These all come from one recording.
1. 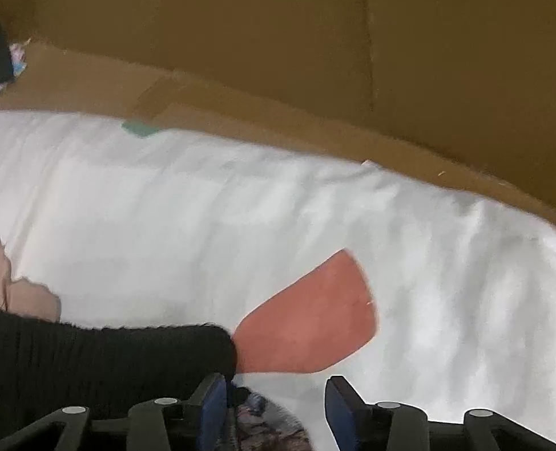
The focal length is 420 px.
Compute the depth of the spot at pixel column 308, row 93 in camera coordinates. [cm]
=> About 30.1 cm.
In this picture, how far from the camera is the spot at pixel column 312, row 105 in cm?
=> Close to 30.6 cm.
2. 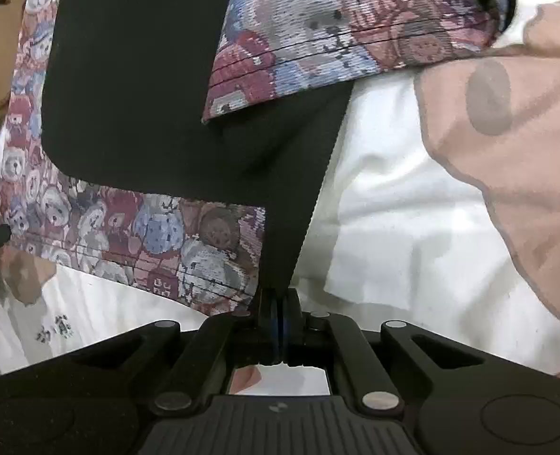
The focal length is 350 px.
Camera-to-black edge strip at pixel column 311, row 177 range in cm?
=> 15.6 cm, roughly.
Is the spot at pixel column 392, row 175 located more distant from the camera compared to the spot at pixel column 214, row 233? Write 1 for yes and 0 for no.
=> 0
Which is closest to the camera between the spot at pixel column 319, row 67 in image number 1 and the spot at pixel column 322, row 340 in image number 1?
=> The spot at pixel column 322, row 340 in image number 1, by the look of it.
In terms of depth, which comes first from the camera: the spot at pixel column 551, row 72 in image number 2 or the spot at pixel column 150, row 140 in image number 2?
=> It looks like the spot at pixel column 551, row 72 in image number 2 is nearer.
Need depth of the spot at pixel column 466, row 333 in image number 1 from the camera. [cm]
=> The spot at pixel column 466, row 333 in image number 1 sits about 17.5 cm away.
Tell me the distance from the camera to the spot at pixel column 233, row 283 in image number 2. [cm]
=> About 19.1 cm.
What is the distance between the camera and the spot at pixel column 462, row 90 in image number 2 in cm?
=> Roughly 12.5 cm from the viewpoint.
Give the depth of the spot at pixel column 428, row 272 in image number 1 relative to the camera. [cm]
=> 19.8 cm, roughly.
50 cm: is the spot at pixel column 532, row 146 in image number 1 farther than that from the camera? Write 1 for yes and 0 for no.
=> 0
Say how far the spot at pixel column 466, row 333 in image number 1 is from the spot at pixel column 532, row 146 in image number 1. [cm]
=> 11.6 cm
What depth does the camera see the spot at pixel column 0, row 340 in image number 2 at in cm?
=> 43.7 cm.
